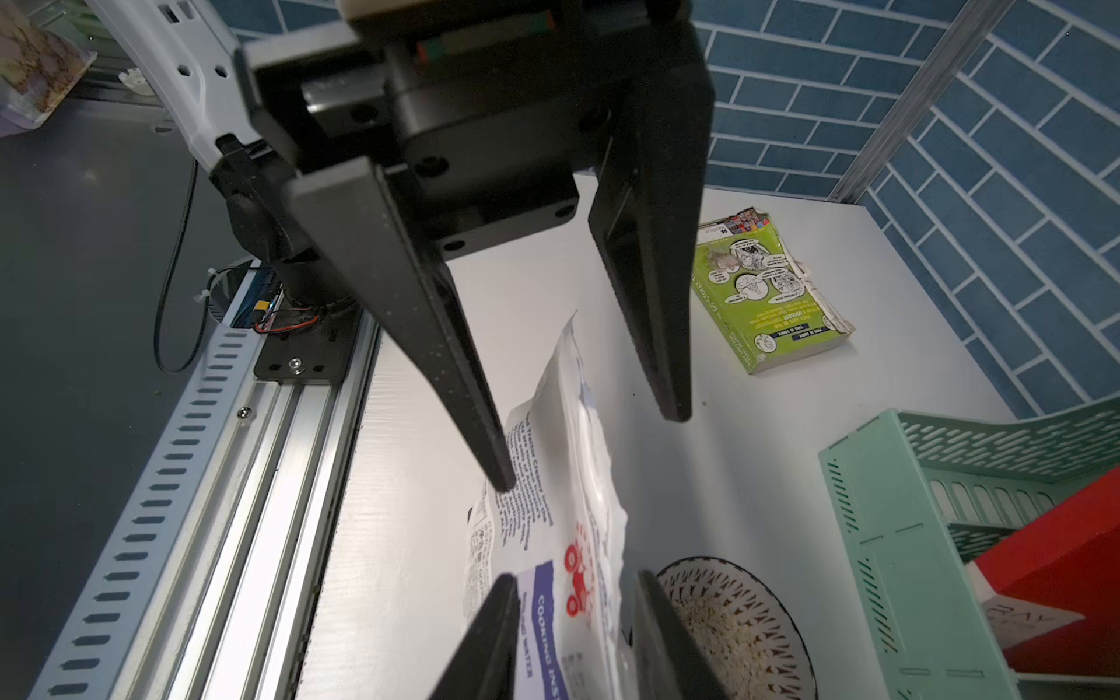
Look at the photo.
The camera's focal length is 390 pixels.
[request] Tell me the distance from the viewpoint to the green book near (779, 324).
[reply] 435 millimetres.
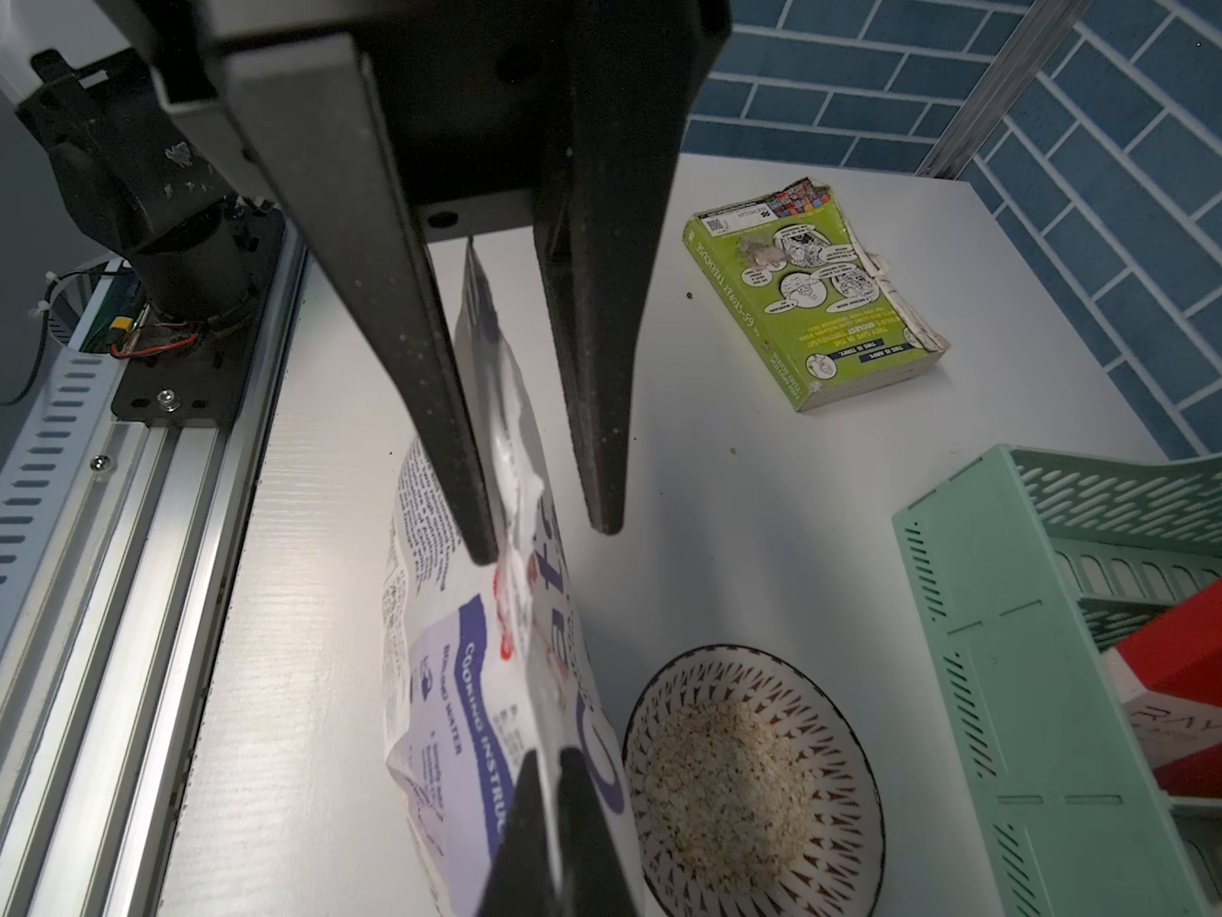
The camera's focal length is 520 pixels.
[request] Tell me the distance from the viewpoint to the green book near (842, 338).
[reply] 406 millimetres.
